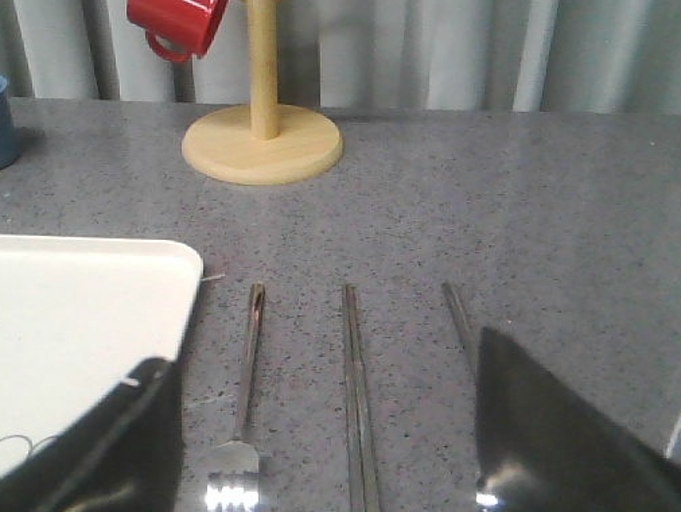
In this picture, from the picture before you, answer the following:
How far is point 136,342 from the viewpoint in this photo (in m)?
0.399

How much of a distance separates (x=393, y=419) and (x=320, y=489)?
0.058 m

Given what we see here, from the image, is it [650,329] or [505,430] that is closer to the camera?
[505,430]

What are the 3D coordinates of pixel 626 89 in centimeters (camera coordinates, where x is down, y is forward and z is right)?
(-17.1, 68.6, 29.3)

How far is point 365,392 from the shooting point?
1.238 ft

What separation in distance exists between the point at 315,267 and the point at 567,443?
387mm

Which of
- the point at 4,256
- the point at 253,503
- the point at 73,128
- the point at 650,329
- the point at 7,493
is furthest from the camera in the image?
the point at 73,128

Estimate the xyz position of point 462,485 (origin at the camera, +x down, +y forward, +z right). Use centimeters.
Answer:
(11.1, 33.3, 5.9)

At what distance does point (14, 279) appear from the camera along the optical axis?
44.0cm

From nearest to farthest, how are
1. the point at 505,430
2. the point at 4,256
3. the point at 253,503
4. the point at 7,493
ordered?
the point at 7,493 < the point at 505,430 < the point at 253,503 < the point at 4,256

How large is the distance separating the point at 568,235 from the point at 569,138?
176mm

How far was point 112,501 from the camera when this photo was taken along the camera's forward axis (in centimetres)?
8.4

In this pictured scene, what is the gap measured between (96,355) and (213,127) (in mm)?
288

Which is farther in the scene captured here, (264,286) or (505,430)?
(264,286)

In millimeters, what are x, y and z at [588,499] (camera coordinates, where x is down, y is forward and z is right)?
(27, 77, 28)

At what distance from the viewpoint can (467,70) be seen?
668 mm

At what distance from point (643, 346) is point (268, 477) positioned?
0.794 ft

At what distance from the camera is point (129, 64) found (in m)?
0.686

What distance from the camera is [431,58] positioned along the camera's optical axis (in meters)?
0.668

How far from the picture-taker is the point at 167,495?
10.8 centimetres

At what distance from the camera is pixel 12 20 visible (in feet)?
2.247

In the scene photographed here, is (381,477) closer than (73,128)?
Yes

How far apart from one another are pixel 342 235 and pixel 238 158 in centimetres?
13.1
